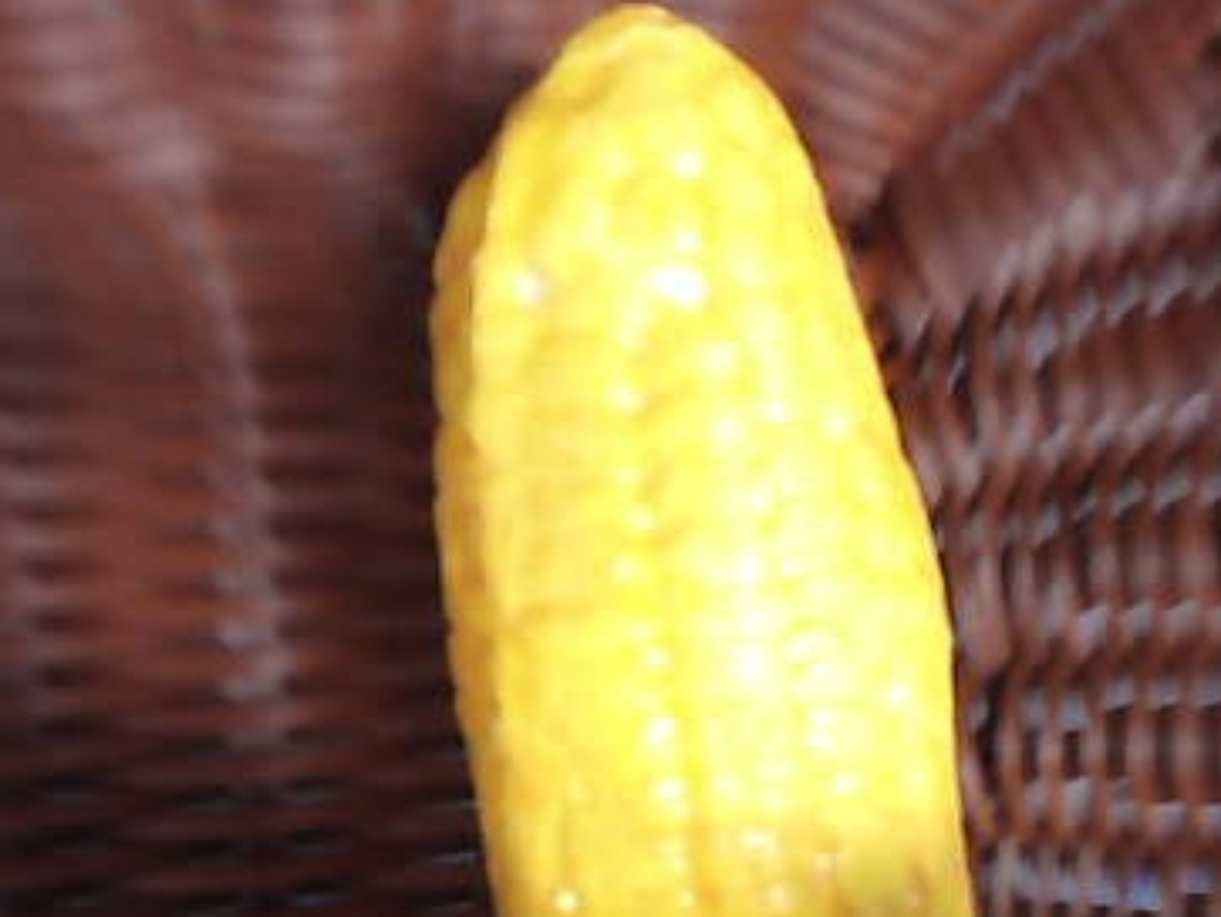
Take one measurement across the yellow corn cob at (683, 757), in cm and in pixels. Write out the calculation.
Actual size ≈ 3.7 cm
Opposite edges: (474, 784), (956, 724)
Apparent size = √((956 − 474)² + (784 − 724)²) = 486 px
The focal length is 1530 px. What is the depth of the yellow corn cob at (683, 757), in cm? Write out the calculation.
Distance = focal length × actual size / apparent size = 1530 × 3.7 / 486 = 11.6 cm
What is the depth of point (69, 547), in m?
0.171
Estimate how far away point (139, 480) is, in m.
0.174
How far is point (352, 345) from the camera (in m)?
0.181
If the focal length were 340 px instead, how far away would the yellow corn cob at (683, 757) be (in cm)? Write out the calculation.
Distance = focal length × actual size / apparent size = 340 × 3.7 / 486 = 2.6 cm
